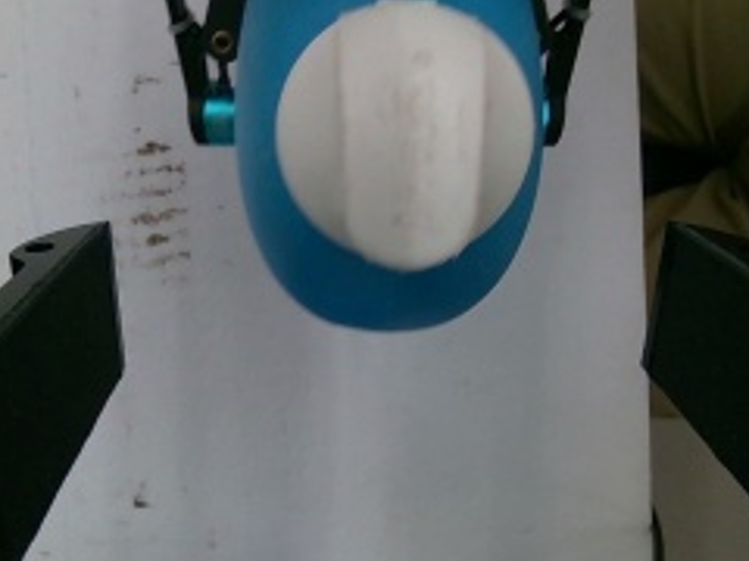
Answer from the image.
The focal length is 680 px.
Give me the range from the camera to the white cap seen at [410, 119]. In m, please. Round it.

0.08 metres

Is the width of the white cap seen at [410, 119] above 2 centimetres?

yes

